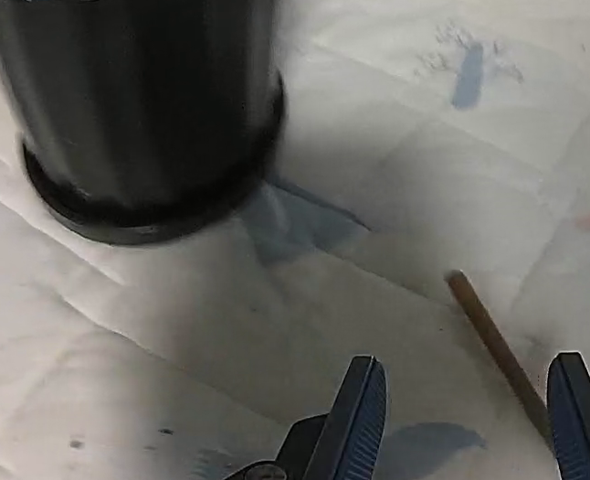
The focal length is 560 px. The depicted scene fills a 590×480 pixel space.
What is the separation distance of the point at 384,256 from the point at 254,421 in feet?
0.256

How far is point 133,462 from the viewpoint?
17.1 centimetres

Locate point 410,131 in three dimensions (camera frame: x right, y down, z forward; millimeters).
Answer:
(49, -47, 237)

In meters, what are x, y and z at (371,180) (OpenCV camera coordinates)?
(0.031, -0.024, 0.225)

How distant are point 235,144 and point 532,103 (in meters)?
0.149

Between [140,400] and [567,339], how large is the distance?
0.158 meters

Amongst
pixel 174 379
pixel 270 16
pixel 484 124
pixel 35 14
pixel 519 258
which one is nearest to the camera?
pixel 35 14

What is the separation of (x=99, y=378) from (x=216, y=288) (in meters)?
0.054

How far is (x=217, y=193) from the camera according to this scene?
0.667ft

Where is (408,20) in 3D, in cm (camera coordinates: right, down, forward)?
(5.4, -11.3, 27.0)

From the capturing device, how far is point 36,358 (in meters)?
0.185

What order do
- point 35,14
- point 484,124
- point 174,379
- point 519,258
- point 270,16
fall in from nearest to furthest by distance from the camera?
1. point 35,14
2. point 270,16
3. point 174,379
4. point 519,258
5. point 484,124

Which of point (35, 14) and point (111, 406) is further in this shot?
point (111, 406)

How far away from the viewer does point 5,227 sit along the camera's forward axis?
207mm

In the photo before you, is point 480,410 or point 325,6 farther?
point 325,6

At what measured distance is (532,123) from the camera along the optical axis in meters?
0.243

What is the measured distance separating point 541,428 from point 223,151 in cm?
14.7

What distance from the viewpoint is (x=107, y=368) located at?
18.5 centimetres

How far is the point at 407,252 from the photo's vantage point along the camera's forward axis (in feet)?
0.691

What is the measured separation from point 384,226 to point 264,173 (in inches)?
2.01

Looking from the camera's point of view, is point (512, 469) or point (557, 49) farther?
point (557, 49)

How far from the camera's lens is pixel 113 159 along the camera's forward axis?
169mm

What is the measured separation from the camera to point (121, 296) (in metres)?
0.198
